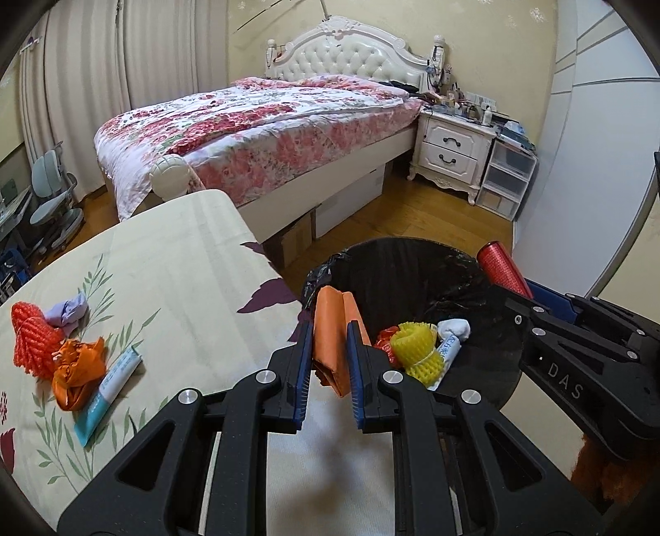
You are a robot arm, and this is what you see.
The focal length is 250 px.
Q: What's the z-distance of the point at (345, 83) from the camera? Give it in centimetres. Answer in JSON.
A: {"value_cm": 148.7}
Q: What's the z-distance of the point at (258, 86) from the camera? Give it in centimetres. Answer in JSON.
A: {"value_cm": 181.9}
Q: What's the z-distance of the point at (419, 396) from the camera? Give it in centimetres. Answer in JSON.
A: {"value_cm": 6.6}
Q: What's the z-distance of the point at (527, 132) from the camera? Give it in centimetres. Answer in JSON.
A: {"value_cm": 133.7}
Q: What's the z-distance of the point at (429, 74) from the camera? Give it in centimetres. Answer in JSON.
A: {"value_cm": 146.3}
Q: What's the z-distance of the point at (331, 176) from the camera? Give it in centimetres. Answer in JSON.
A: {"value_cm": 101.3}
